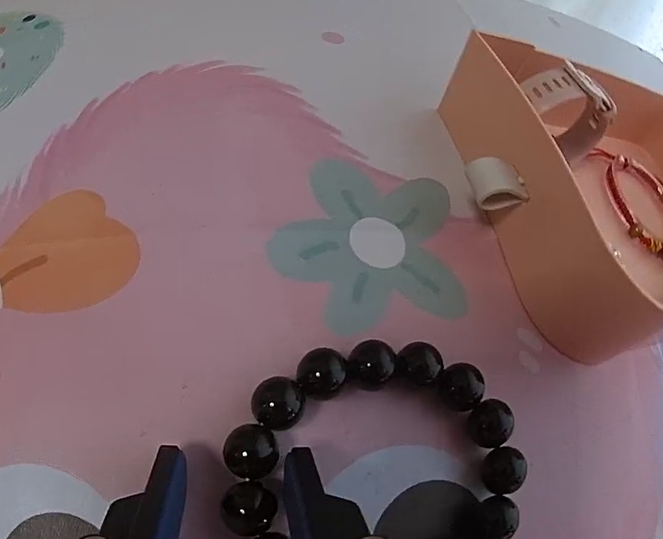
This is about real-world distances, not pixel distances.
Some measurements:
The estimated distance from the spot at x=478, y=487 to the spot at x=212, y=247 is 4.8 inches.
Looking through the camera, the spot at x=108, y=174 is about 6.4 inches away.
The spot at x=597, y=344 and the spot at x=153, y=52 are 9.3 inches apart.
The depth of the spot at x=212, y=247 is 6.1 inches.
